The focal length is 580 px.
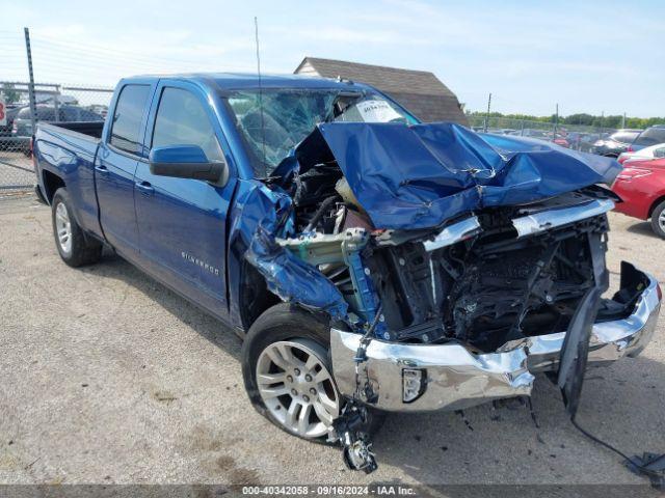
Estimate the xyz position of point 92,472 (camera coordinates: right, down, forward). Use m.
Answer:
(-1.21, 1.13, 2.92)

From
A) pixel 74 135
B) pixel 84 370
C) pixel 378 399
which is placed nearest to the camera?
pixel 378 399

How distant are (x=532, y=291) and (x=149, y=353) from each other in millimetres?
2681

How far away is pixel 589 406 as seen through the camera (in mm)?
3580

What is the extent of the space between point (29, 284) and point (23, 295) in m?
0.30

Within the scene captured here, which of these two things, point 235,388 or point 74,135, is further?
point 74,135

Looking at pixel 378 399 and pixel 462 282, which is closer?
pixel 378 399

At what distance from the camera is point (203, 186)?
353 centimetres

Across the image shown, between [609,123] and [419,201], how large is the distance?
38877 mm

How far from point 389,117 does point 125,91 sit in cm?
222

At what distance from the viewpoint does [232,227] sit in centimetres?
323

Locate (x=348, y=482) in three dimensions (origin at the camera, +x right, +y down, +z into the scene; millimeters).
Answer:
(80, 1160, 2855)

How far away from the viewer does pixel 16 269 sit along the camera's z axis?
6.03 metres

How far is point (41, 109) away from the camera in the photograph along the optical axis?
12961 millimetres

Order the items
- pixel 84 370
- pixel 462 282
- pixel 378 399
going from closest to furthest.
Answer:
1. pixel 378 399
2. pixel 462 282
3. pixel 84 370

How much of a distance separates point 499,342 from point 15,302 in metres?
4.21

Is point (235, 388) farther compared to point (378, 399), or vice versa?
point (235, 388)

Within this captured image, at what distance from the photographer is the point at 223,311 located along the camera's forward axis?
354 centimetres

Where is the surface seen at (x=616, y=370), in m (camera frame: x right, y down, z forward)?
(1.99, 0.86, 4.05)

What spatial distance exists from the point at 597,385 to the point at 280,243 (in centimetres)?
242

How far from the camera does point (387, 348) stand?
8.47 ft

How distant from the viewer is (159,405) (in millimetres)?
3520

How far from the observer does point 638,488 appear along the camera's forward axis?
284 centimetres
